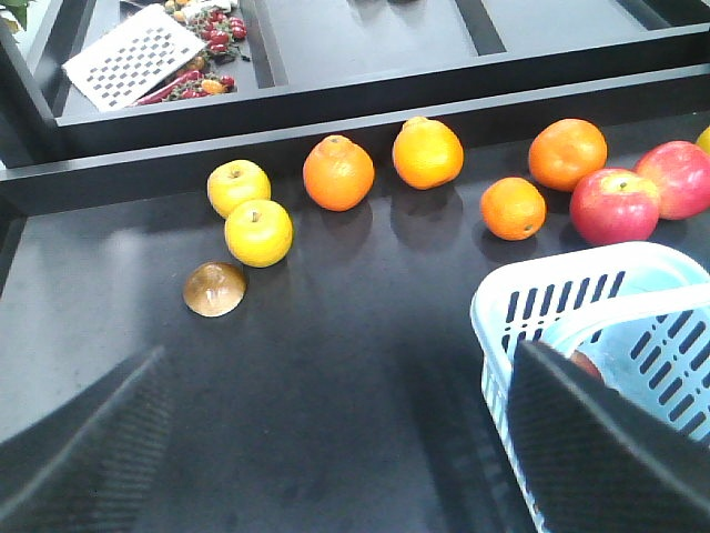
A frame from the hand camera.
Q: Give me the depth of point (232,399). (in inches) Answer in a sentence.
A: The range from the camera to point (232,399) is 22.1 inches.
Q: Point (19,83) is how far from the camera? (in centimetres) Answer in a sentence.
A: Point (19,83) is at a depth of 69.2 centimetres.
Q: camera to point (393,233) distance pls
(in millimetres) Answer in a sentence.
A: The camera sees point (393,233) at a depth of 701 millimetres.
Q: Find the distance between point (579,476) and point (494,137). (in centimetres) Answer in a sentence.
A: A string stretched from point (579,476) to point (494,137) would measure 76.0 centimetres.
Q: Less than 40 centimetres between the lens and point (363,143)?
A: no
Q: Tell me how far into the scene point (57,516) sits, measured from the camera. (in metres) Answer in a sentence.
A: The z-distance from the camera to point (57,516) is 0.067 metres.
